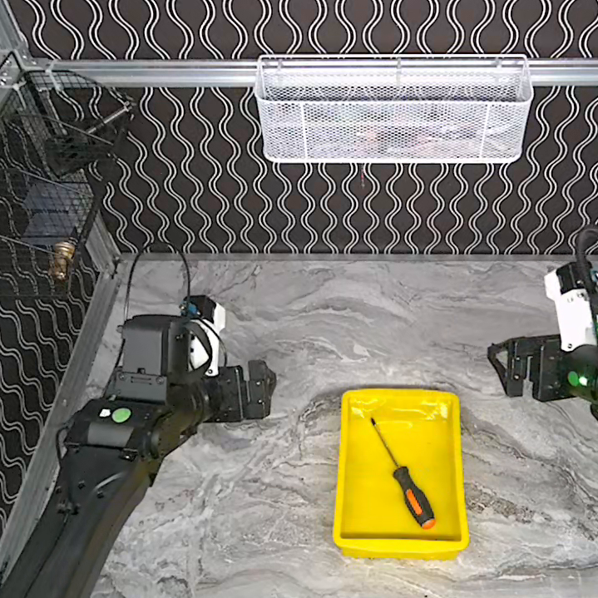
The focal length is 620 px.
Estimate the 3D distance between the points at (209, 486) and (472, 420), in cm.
42.3
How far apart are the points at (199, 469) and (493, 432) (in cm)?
46.3
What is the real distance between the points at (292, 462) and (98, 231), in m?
0.60
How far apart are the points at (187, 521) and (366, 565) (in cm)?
26.6
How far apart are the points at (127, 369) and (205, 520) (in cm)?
39.3
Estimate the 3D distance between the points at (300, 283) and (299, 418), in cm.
30.1
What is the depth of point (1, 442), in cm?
92.2
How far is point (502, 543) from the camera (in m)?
0.88
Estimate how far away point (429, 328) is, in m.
1.13
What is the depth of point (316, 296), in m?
1.17
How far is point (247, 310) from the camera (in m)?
1.15
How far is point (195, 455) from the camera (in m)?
0.97
